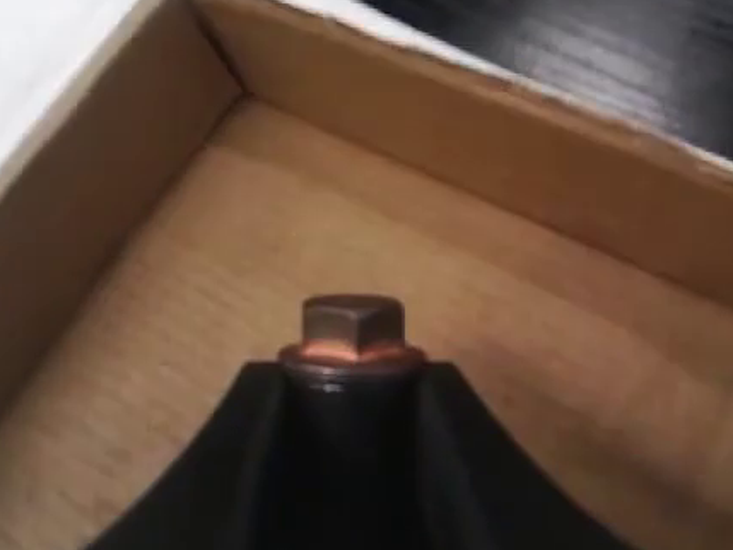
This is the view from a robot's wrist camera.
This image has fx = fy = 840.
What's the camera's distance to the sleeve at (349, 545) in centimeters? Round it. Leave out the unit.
11
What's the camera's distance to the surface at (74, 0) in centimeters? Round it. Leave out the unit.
25
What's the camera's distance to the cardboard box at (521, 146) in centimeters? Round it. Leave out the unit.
17
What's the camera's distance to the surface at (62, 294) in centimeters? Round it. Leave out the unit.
20
